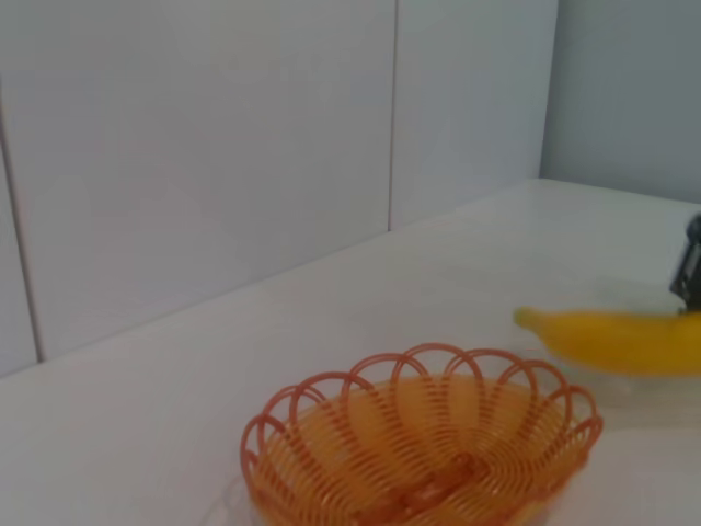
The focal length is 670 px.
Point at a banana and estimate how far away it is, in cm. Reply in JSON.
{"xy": [611, 342], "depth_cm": 36.2}
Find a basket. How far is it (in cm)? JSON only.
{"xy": [454, 446], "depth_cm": 33.5}
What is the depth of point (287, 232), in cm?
58.7
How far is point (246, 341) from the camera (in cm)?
47.8
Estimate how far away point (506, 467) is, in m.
0.319
